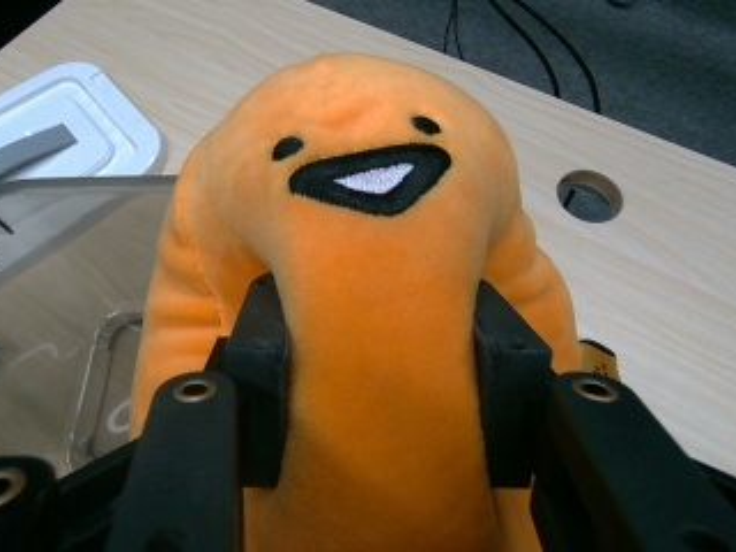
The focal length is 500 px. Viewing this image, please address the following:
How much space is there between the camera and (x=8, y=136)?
409 millimetres

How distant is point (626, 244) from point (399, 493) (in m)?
0.37

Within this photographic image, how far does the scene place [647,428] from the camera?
65 millimetres

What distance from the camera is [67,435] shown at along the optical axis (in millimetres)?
310

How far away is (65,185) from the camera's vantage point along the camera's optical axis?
0.23 m

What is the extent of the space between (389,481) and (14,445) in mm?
337

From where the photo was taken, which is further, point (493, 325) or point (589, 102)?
point (589, 102)

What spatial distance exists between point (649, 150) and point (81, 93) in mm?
495

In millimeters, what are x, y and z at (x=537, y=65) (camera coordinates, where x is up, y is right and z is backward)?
(567, 451, -1384)

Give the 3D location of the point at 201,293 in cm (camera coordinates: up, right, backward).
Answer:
(-0.4, -3.6, -10.5)

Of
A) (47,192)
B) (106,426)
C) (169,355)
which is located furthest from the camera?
(106,426)

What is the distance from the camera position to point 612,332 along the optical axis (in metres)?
0.36

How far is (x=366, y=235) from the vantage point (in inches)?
3.14

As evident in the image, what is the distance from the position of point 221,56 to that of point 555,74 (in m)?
1.16

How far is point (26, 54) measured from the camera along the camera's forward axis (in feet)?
1.50

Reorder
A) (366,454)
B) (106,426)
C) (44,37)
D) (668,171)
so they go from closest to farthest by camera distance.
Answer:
(366,454) → (106,426) → (668,171) → (44,37)

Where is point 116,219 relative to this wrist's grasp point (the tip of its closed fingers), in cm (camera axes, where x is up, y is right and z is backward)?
(3.8, -13.9, -15.4)

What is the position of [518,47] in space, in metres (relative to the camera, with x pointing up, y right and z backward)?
(0.632, 0.412, -1.415)

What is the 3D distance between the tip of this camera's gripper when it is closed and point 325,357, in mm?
37

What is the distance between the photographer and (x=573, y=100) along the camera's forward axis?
4.396 feet

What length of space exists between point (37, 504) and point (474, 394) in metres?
0.06

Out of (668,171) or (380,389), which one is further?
(668,171)

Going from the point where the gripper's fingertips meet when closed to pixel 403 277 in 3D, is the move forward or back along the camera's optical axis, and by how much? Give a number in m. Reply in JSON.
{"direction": "back", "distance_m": 0.034}

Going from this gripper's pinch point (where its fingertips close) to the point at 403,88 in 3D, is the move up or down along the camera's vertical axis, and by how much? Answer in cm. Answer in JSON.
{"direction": "up", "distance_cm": 4.2}

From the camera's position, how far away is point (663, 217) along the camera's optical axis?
0.40 metres

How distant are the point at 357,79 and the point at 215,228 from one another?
40 millimetres

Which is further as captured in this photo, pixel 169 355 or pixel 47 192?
pixel 47 192
